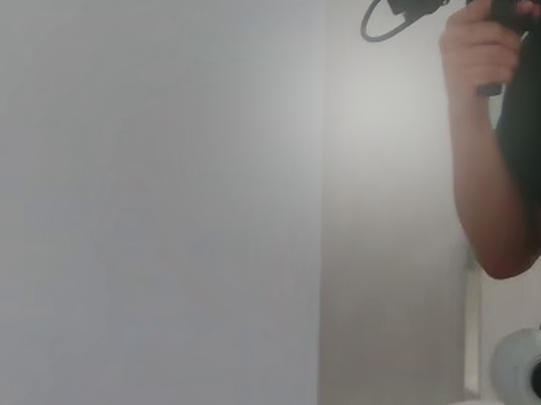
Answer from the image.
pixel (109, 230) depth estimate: 76.6 cm
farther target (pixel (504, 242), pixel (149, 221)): pixel (504, 242)
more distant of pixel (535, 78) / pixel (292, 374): pixel (535, 78)
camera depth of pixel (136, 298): 76.6 cm
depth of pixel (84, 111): 76.7 cm
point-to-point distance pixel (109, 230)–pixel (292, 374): 19.1 cm
